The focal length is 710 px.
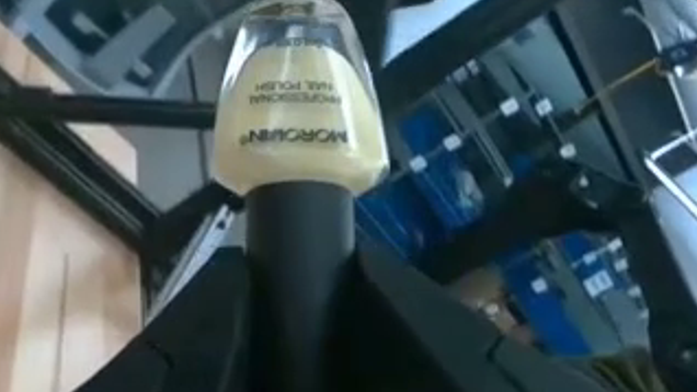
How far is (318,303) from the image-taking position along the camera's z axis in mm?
101

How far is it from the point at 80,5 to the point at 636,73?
4733 millimetres

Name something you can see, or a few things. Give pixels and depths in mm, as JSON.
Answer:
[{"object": "cream nail polish bottle", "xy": [299, 123], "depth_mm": 110}]

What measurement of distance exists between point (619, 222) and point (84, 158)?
54.0cm

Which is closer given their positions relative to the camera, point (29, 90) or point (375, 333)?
point (375, 333)

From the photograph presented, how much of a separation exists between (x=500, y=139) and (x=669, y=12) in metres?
1.480

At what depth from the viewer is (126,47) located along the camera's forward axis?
1.751 meters

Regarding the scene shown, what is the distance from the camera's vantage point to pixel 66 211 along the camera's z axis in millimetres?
638

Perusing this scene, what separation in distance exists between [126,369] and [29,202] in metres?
0.585

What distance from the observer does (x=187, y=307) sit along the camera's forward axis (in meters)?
0.081

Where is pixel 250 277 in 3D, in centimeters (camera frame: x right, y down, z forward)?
(-1.4, 1.1, 9.8)

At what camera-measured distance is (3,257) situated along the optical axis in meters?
0.518

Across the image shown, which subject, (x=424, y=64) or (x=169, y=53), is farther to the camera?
(x=169, y=53)

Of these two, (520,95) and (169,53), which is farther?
(520,95)

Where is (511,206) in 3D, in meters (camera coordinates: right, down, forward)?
(0.167, 0.010, 0.787)

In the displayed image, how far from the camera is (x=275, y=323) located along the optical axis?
3.88 inches

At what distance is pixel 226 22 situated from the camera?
6.197ft

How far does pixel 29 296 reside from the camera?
525 millimetres
